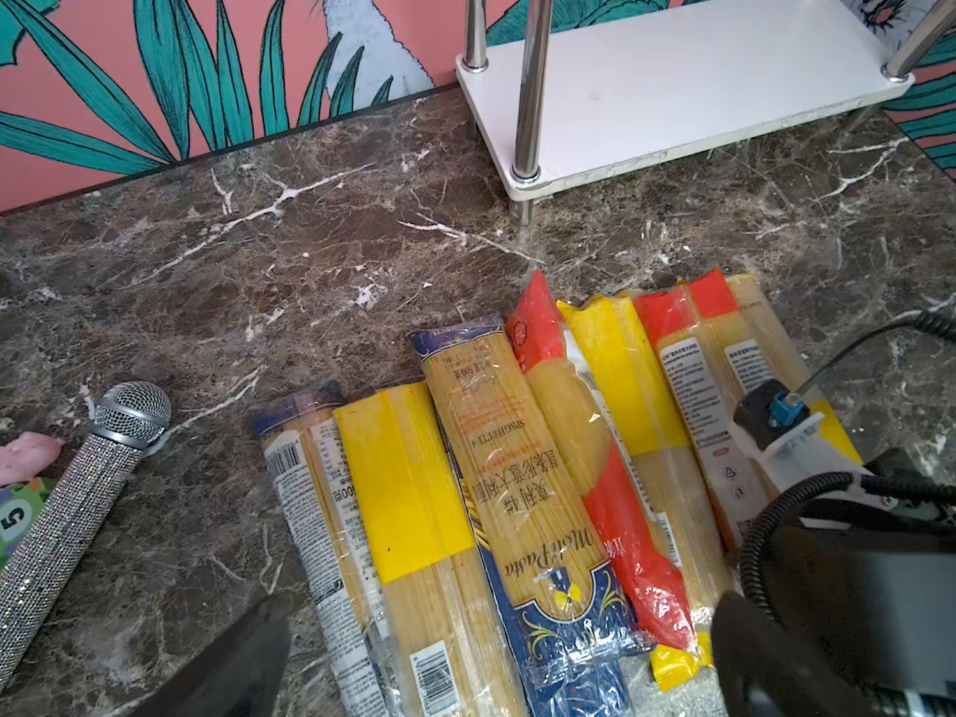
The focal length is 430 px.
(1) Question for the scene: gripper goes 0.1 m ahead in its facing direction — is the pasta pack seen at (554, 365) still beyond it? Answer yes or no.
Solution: yes
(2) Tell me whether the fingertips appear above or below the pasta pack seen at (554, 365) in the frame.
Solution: below
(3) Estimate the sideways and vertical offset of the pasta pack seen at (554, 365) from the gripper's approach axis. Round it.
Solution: 2 in to the right, 3 in down
